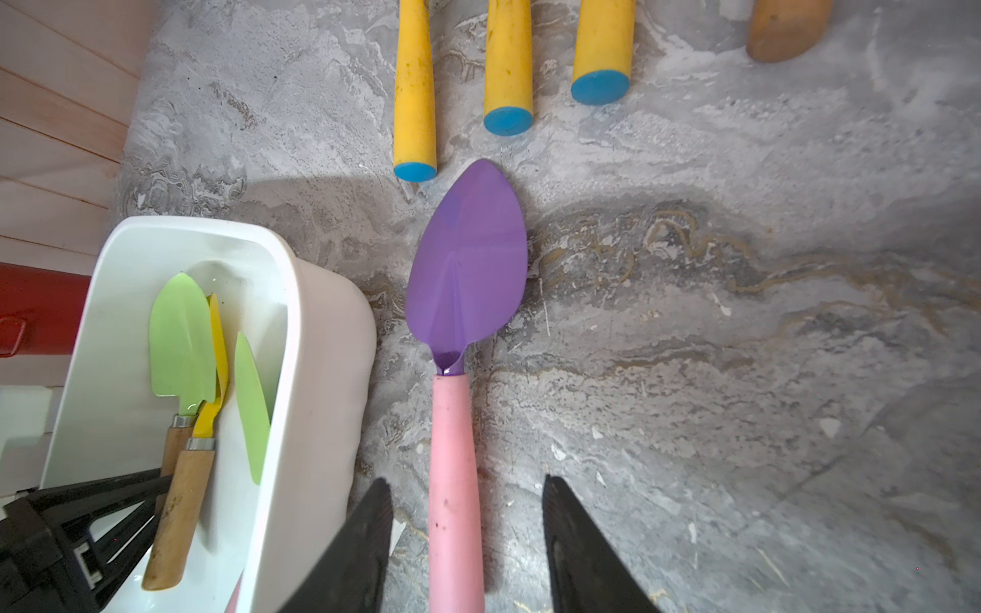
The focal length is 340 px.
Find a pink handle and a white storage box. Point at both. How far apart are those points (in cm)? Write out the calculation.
Pink handle: pixel (454, 550), depth ≈ 14.8 cm
White storage box: pixel (301, 311), depth ≈ 14.3 cm
Difference across the image ≈ 11.5 cm
Depth difference = 14.8 − 14.3 = 0.5 cm
Total distance = √(difference across the image² + depth difference²) = √(11.5² + 0.5²) = 11.5 cm
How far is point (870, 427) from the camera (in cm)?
11.3
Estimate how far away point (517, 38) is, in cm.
16.8
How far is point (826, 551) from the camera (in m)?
0.114
